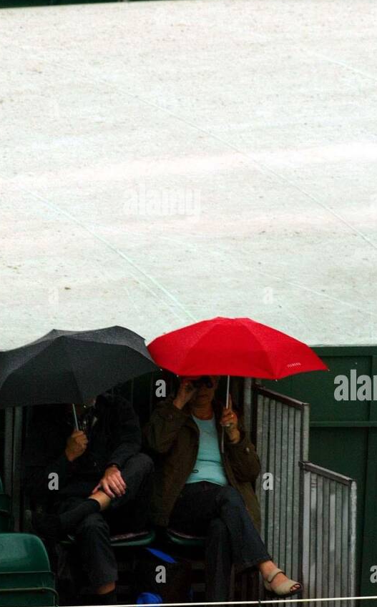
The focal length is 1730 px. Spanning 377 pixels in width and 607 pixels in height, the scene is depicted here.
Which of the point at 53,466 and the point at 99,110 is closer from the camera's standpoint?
the point at 53,466

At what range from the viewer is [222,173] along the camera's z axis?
1702 cm

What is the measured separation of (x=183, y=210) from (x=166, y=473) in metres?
5.18

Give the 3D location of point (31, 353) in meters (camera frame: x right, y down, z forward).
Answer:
(-1.04, 0.33, 11.50)

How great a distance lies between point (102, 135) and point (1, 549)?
24.9 ft

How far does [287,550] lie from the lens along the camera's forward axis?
1173 cm

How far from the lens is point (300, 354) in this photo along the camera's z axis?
11.6m

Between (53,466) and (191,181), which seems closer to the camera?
(53,466)

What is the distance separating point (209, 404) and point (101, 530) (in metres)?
1.30

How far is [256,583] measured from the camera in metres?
11.6

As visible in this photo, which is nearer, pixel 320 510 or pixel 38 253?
pixel 320 510

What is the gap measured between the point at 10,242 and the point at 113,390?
3794mm

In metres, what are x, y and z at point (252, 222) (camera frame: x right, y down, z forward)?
(0.60, -0.76, 16.23)

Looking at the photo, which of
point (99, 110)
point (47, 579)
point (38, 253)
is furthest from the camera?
point (99, 110)

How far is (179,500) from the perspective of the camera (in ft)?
38.2

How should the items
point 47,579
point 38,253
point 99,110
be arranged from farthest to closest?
point 99,110, point 38,253, point 47,579

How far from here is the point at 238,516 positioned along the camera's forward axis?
1134 centimetres

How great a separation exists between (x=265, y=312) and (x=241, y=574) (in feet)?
11.7

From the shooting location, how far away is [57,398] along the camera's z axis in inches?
440

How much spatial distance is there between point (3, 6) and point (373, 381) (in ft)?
33.0

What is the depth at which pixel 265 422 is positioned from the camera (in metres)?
12.0

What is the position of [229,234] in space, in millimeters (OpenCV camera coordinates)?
(377, -634, 16011)

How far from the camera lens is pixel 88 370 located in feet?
37.0
